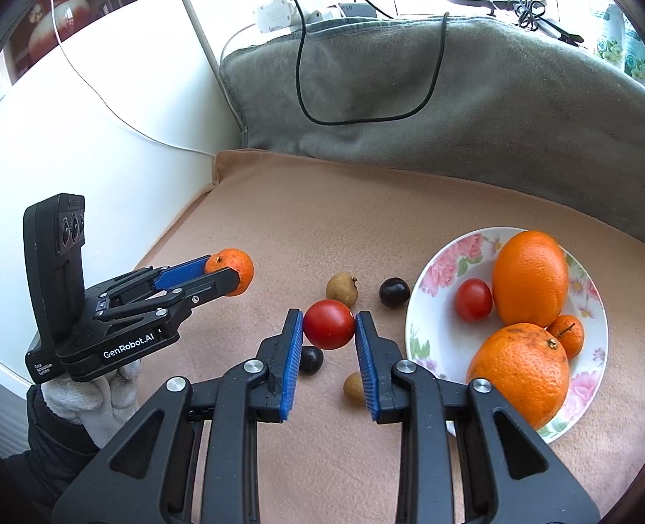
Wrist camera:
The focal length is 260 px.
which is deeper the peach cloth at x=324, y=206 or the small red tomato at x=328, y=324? the peach cloth
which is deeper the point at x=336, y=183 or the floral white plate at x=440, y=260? the point at x=336, y=183
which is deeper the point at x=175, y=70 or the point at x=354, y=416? the point at x=175, y=70
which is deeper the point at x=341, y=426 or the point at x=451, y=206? the point at x=451, y=206
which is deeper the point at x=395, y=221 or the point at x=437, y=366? the point at x=395, y=221
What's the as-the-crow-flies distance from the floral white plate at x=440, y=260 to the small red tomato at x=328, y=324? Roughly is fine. 119 mm
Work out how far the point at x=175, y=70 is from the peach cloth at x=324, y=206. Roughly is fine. 330 mm
